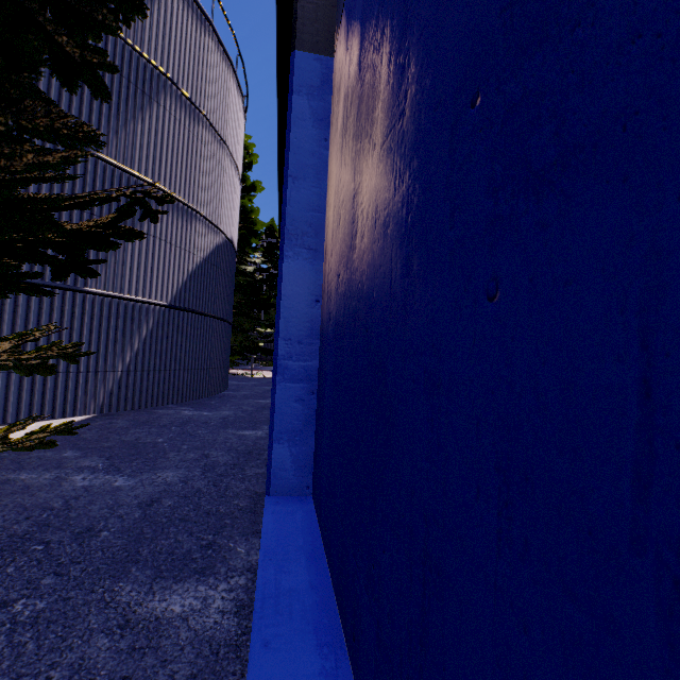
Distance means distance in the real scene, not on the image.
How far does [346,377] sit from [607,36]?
73.1 inches

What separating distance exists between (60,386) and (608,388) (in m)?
9.32

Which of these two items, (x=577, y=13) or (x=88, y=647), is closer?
(x=577, y=13)

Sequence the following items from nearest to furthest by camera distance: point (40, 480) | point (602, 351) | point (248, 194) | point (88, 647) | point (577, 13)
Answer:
point (602, 351)
point (577, 13)
point (88, 647)
point (40, 480)
point (248, 194)

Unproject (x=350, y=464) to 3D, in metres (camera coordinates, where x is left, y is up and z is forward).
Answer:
(-0.06, -0.72, 1.95)

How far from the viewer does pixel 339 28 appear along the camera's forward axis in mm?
3637

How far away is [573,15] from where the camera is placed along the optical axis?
1.79ft

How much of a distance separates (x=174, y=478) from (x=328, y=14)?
19.2 ft

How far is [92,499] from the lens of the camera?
3.48 meters

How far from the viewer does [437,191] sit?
1007 millimetres

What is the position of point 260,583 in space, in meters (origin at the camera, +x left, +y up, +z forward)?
(0.53, -1.62, 2.26)

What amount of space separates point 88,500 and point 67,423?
0.93 metres

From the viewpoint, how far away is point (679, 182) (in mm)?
383

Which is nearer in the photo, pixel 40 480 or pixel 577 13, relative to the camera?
pixel 577 13

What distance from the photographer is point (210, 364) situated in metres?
11.8

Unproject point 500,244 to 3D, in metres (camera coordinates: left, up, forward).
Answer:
(-0.33, 0.19, 0.69)

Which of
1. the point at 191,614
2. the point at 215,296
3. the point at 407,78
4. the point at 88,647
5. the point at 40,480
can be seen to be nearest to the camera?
the point at 407,78

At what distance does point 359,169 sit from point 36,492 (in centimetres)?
451

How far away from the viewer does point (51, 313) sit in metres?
7.11

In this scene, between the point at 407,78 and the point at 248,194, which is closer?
the point at 407,78

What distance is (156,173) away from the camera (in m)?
9.07

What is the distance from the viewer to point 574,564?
487 mm

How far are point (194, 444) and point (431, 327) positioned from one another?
5.71 metres
